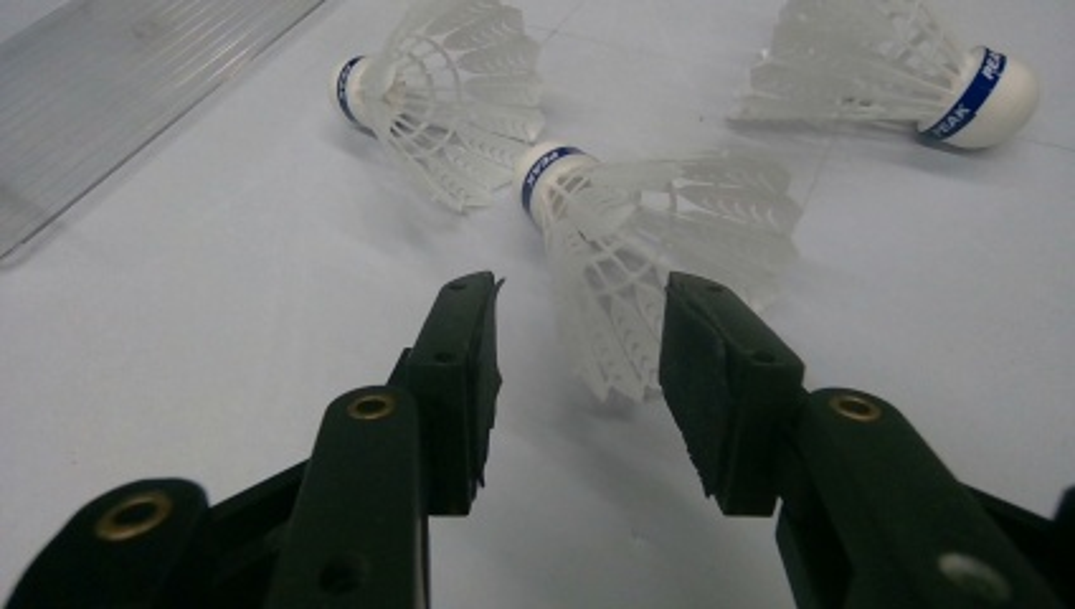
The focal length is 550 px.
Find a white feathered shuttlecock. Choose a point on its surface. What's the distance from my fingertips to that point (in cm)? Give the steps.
Where the fingertips would meet: pixel (579, 336), depth ≈ 11.2 cm
White feathered shuttlecock: pixel (863, 59), depth ≈ 15.2 cm
Ahead = object depth − fingertip depth = 15.2 − 11.2 = 4.0 cm
Right of the fingertips ≈ 8.2 cm
Down from the fingertips ≈ -7.5 cm
Straight-line distance = √(ahead² + right² + down²) = √(4.0² + 8.2² + (-7.5)²) = 11.8 cm
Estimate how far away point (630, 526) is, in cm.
12.7
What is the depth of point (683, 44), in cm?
21.8
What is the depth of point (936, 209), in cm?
16.2
